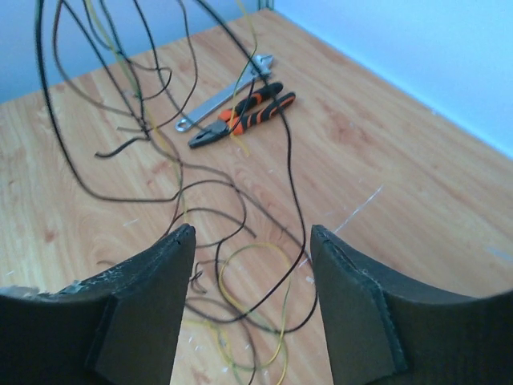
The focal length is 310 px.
1. State the lateral offset of the pliers @ <220, 128> with respect to the gripper tips. (in inches) Roughly is fine. Tell me briefly.
Something like 2 in to the left.
2. How deep is the pliers @ <220, 128> relative to the fingertips, in the gripper's pointing direction? (in inches) Roughly is fine. Tell me briefly.
About 12 in.
